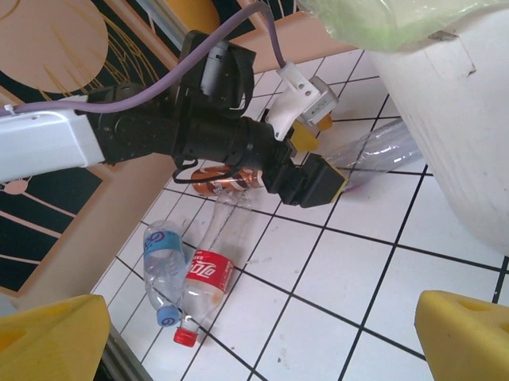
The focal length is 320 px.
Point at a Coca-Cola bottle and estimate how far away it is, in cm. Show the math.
Location: (211, 267)
Edge pixels: (192, 259), (231, 273)
Size in the image = √((231 − 192)² + (273 − 259)²) = 41 px
Actual size ≈ 6.0 cm
Depth = focal length × actual size ÷ size in the image = 320 × 6.0 ÷ 41 = 46.8 cm
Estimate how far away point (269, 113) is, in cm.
37.3
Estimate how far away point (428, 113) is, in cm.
18.1
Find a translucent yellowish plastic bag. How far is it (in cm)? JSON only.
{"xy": [367, 24], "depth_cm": 14.8}
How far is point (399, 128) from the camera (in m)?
0.45
